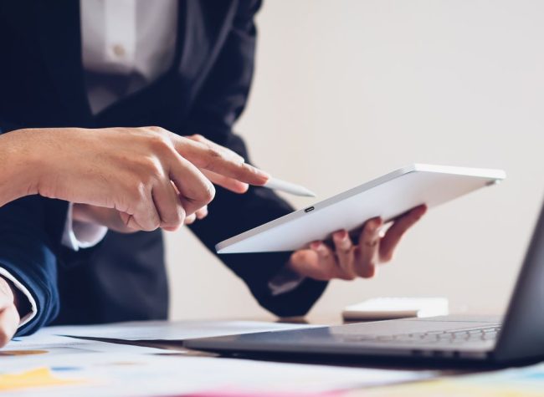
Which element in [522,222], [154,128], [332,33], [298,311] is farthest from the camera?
[332,33]

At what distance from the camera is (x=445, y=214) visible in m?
2.04

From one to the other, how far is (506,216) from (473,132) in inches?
10.8

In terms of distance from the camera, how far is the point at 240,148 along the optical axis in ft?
4.14

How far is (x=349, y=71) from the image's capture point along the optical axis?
231cm

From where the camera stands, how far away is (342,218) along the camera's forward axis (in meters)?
0.87

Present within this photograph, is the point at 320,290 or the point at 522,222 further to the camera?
the point at 522,222

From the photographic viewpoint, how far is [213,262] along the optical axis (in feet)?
7.95

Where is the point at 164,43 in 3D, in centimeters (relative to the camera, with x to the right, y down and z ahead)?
(-19, -27, 115)

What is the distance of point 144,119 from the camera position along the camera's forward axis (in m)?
1.10

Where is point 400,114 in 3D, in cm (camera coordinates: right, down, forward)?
(42, -28, 216)

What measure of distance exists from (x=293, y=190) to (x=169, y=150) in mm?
276

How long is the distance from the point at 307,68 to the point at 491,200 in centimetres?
85

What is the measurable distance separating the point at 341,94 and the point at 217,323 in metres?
1.54

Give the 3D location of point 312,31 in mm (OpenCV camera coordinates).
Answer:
(148, -612, 2408)

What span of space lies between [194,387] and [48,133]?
363 mm

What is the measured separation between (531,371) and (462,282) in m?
1.68

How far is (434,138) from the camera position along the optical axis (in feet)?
6.84

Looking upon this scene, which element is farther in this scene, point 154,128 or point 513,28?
point 513,28

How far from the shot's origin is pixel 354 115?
7.48 ft

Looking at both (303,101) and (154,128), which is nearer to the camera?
(154,128)

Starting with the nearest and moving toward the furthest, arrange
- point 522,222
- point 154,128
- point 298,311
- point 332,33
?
1. point 154,128
2. point 298,311
3. point 522,222
4. point 332,33

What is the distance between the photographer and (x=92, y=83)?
1.11 metres
